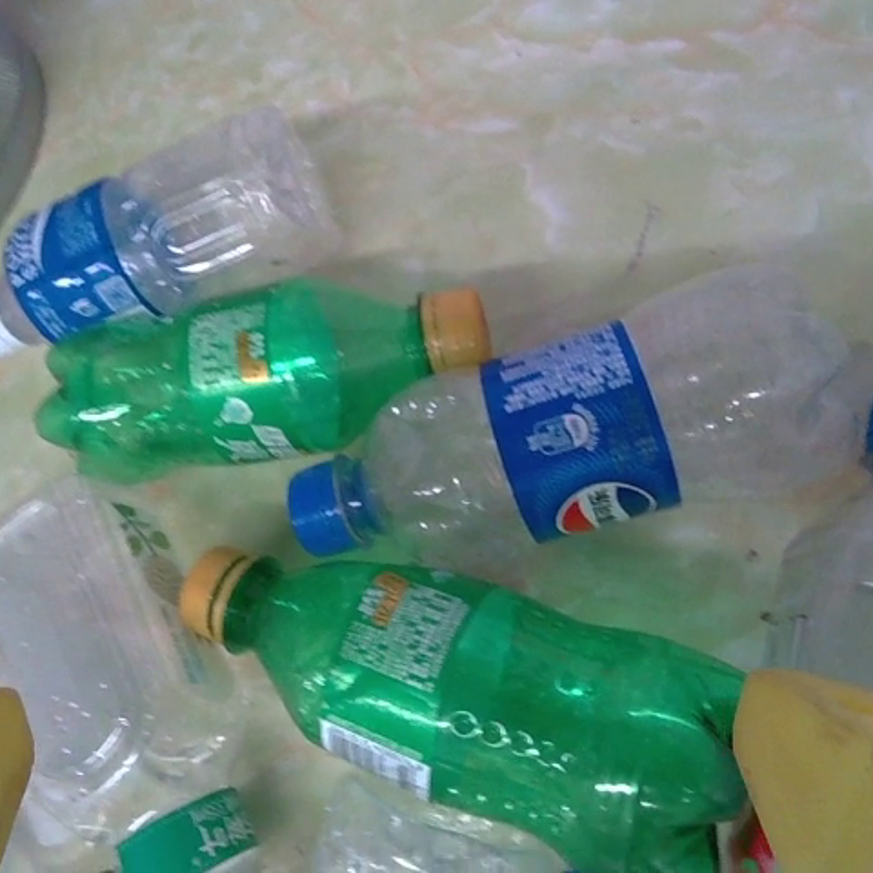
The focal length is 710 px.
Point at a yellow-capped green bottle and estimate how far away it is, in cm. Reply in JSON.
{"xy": [526, 717], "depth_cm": 16.6}
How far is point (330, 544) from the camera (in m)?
0.225
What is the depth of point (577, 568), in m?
0.227
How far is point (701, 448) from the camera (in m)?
0.177
